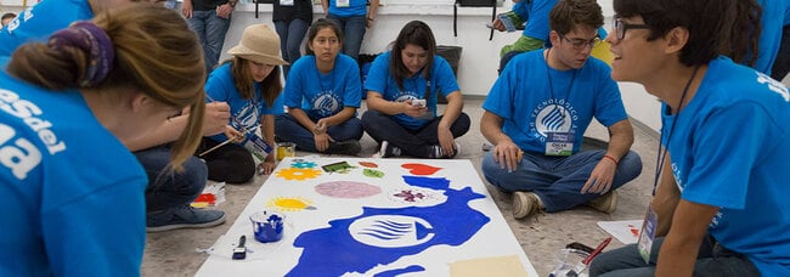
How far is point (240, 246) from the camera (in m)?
1.601
